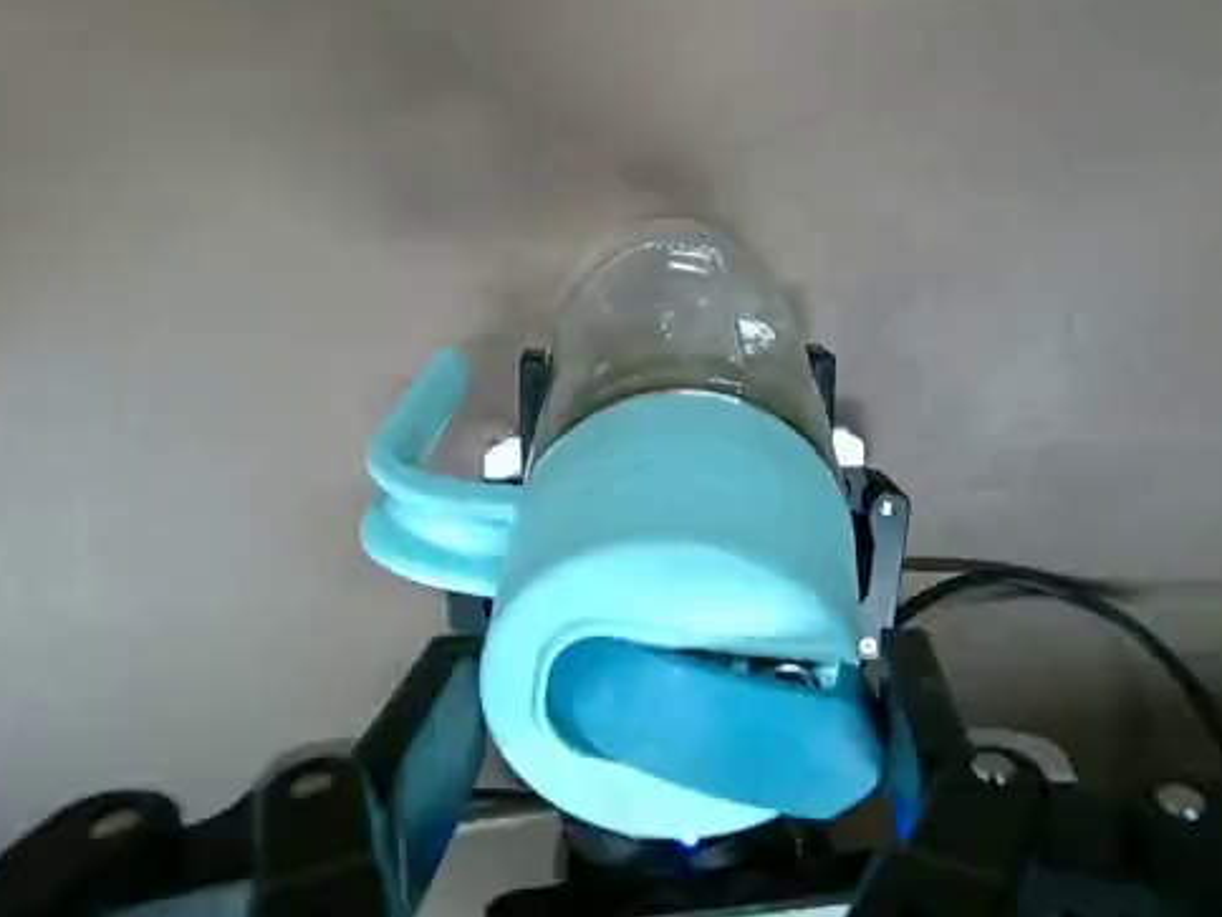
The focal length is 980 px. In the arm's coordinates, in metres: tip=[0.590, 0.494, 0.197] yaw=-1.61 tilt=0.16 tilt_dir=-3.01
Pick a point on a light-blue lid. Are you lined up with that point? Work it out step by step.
Light-blue lid: at (670, 569)
Spot straight below the gripper: (684, 659)
Error right in the image ≈ -0.001 m
Error up in the image ≈ 0.024 m
Image right, in the arm's axes = (cos(yaw), sin(yaw)) = (cos(-1.61), sin(-1.61)) = (-0.039, -0.999)
Image up, in the arm's axes = (-sin(yaw), cos(yaw)) = (0.999, -0.039)
Move = error right × image right + error up × image up = -0.001 × (-0.039, -0.999) + 0.024 × (0.999, -0.039) = (0.024, 0.000) m
Target = tip + move = (0.590, 0.494) + (0.024, 0.000) = (0.614, 0.494) m
Distance to move = √(0.024² + 0.000²) = 0.024 m
Lined up (within 0.02 m)? 0.024 ≥ 0.02, so no
